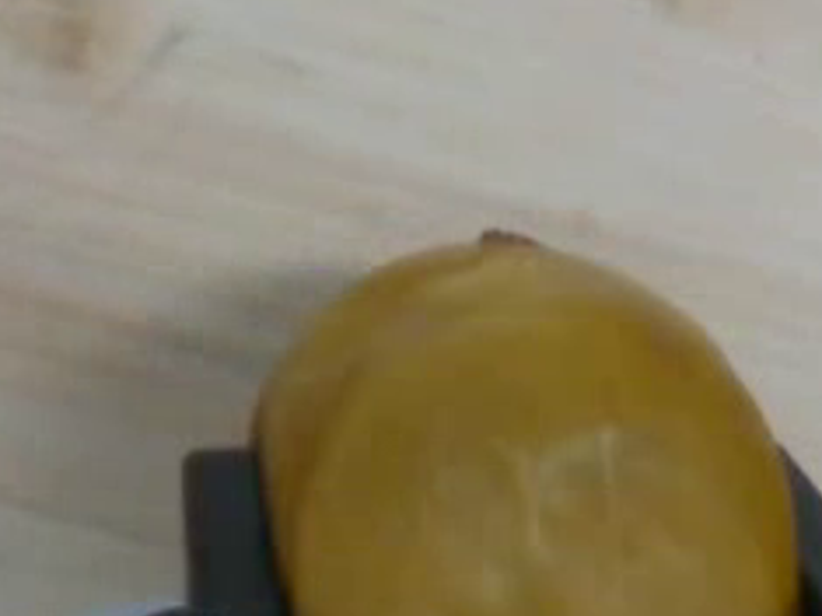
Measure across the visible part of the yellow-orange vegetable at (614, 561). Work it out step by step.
Physical size ≈ 3.9 cm
Edge pixels: (291, 606), (794, 536)
Size in the image = √((794 - 291)² + (606 - 536)²) = 508 px
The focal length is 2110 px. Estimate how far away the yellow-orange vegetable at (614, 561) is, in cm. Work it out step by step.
Distance from the camera = focal length × physical size / size in the image = 2110 × 3.9 / 508 = 16.2 cm
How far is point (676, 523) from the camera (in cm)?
15.8
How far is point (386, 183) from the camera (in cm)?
20.7
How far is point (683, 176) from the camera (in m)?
0.206
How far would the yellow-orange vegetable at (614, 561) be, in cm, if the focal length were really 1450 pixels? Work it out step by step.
Distance from the camera = focal length × physical size / size in the image = 1450 × 3.9 / 508 = 11.1 cm
